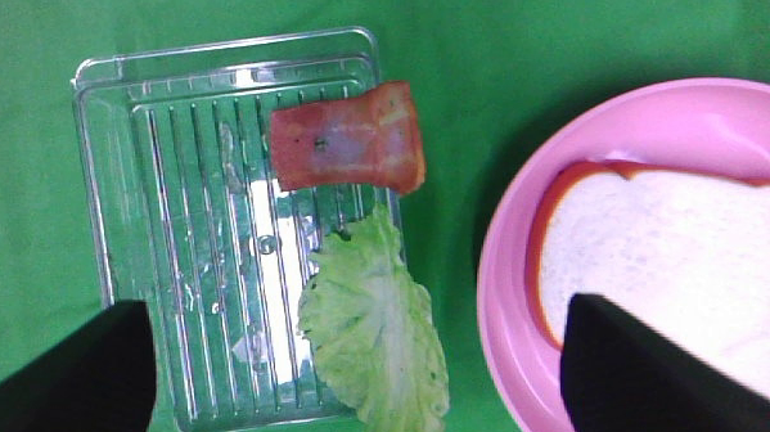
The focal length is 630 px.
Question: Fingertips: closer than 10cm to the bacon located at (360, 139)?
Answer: nope

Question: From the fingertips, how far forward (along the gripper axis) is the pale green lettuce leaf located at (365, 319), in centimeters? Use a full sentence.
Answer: The pale green lettuce leaf located at (365, 319) lies ahead of the gripper tips, along the gripper axis, by 16.6cm.

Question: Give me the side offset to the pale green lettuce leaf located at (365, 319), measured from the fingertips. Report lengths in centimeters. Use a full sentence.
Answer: The horizontal offset in the image from the tool tip to the pale green lettuce leaf located at (365, 319) is 0.7cm to the right.

